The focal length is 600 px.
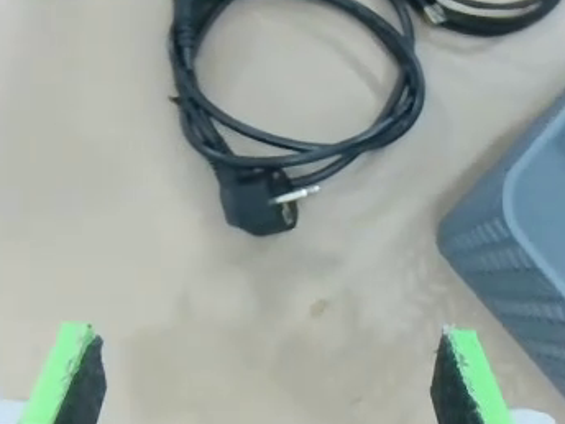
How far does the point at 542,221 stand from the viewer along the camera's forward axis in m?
0.360

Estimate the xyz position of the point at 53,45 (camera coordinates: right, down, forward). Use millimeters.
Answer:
(-151, -106, 360)

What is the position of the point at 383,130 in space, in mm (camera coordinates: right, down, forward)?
(57, -46, 333)

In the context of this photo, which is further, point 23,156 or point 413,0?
point 413,0

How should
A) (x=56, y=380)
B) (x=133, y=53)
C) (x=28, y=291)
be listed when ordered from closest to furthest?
(x=56, y=380), (x=28, y=291), (x=133, y=53)

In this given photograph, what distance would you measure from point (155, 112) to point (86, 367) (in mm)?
262

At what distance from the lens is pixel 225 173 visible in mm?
333

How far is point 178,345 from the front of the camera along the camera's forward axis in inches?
13.41

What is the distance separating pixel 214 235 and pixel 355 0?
17.2 cm

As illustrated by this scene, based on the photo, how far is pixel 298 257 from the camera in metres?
0.352

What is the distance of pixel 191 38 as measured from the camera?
343 millimetres

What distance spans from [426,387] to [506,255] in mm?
117

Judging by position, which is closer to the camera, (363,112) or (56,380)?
(56,380)

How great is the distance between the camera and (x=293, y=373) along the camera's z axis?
1.123 feet

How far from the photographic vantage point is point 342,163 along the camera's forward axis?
34.8 cm

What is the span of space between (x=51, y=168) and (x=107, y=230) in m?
0.053

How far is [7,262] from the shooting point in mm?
341

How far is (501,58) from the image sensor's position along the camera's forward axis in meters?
0.379

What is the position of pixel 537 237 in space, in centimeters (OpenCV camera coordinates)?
(16.3, 1.8, 35.9)

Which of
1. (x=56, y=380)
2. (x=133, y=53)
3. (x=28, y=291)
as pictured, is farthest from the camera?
(x=133, y=53)

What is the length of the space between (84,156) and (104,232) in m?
0.048

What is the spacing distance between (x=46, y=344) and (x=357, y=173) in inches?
8.50
